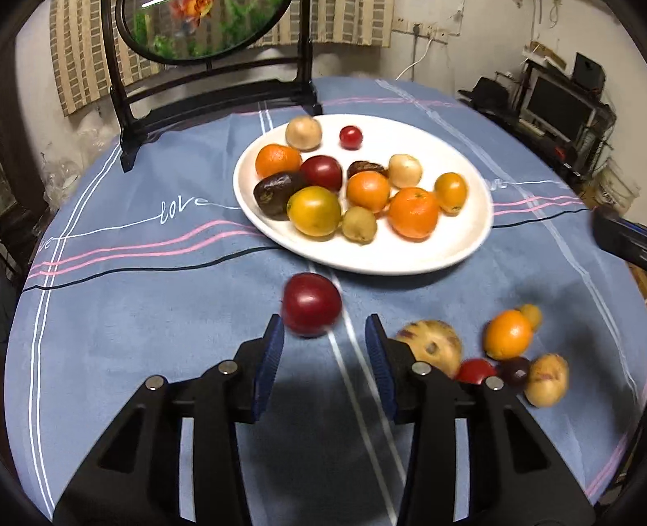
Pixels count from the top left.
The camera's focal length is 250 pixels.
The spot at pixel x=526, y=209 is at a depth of 24.3 cm.
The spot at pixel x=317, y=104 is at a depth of 36.9 cm.
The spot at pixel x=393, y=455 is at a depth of 11.2 cm.
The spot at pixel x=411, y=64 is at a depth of 87.4 cm.
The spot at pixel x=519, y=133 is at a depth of 77.1 cm.
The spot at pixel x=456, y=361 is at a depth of 12.2 cm.
